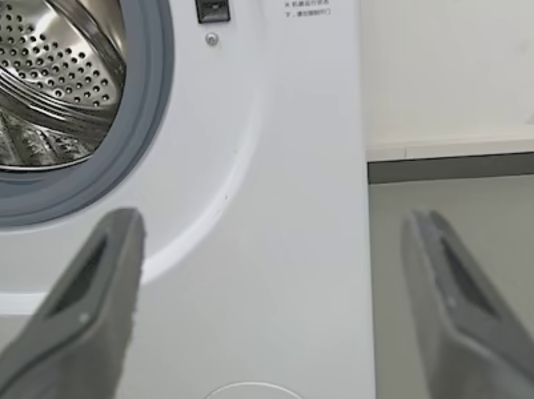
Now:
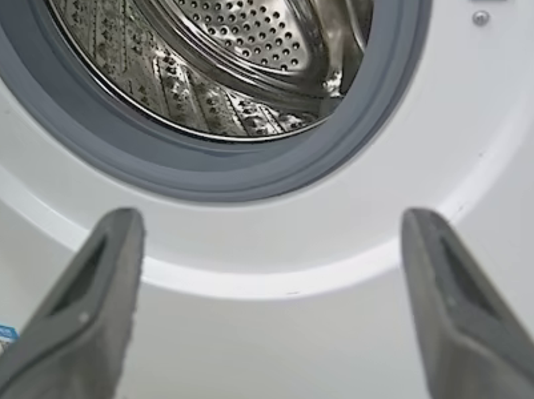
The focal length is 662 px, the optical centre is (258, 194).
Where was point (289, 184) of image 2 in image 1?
[83, 198]
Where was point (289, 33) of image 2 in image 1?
[97, 72]
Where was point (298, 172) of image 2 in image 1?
[86, 188]
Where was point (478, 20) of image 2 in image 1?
[210, 41]
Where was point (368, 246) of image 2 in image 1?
[161, 245]
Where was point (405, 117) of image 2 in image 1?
[170, 128]
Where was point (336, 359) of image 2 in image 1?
[151, 354]
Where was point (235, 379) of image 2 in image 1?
hidden
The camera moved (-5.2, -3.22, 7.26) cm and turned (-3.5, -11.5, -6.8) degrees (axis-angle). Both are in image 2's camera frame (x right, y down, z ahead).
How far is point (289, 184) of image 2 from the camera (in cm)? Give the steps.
Same point in image 1: (83, 198)
Lens distortion: small
With the camera's turn undone = (83, 198) rotated by (3.5, 11.5, 6.8) degrees = (222, 146)
Shift in x = 222 − 289 = -67 px
Pixels from centre = 222 − 258 = -36 px
Depth = (focal length × move right − pixels from centre × move ahead) ÷ shift = (662 × (-5.2) − (-36) × 7.26) ÷ (-67) = (-3442.4 − (-261.36)) ÷ (-67) = -3181.04 ÷ (-67) = 47.5 cm
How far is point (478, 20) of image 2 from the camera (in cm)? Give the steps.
Same point in image 1: (210, 41)
Lens distortion: small
With the camera's turn undone = (210, 41) rotated by (3.5, 11.5, 6.8) degrees = (365, -1)
Shift in x = 365 − 478 = -113 px
Pixels from centre = 365 − 258 = 107 px
Depth = (focal length × move right − pixels from centre × move ahead) ÷ shift = (662 × (-5.2) − 107 × 7.26) ÷ (-113) = (-3442.4 − 776.82) ÷ (-113) = -4219.22 ÷ (-113) = 37.3 cm
